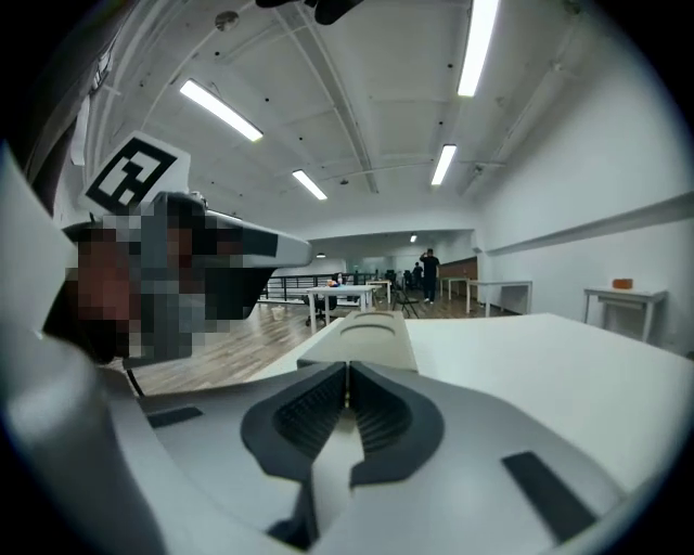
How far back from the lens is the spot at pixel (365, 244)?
Maybe 5732 millimeters.
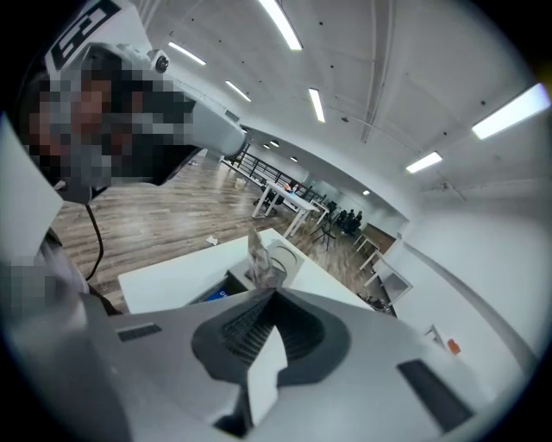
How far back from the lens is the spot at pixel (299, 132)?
Maybe 4084 millimeters.
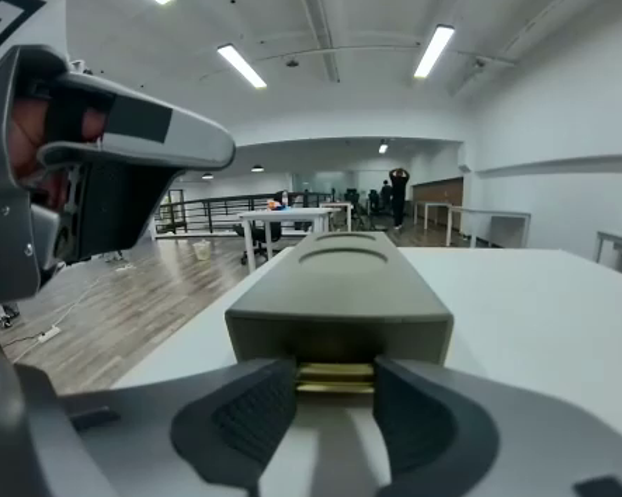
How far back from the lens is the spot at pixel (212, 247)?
Maybe 3928 millimeters.
